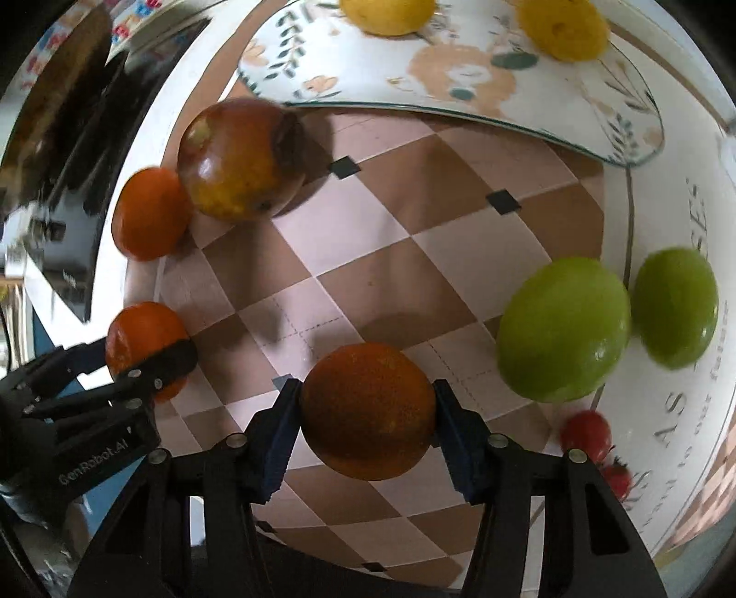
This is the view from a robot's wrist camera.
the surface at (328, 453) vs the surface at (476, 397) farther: the surface at (476, 397)
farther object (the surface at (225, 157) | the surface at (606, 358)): the surface at (225, 157)
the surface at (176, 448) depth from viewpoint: 16.5 centimeters
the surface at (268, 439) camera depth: 7.3 centimeters
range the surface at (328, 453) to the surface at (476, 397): 7.5 centimeters
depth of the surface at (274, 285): 14.2 centimeters
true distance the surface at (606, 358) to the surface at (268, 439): 10.7 centimeters
